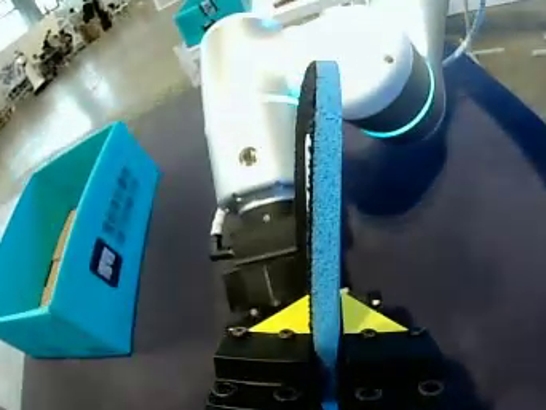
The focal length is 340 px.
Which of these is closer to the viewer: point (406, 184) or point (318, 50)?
point (318, 50)
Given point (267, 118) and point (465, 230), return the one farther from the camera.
point (465, 230)
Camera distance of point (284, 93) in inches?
~10.9 in
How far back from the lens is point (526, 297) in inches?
~10.0 in
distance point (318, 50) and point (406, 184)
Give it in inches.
~8.8 in
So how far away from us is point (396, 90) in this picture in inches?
~9.3 in
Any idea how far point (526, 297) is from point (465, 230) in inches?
~4.1 in
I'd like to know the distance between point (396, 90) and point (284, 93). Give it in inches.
~3.7 in
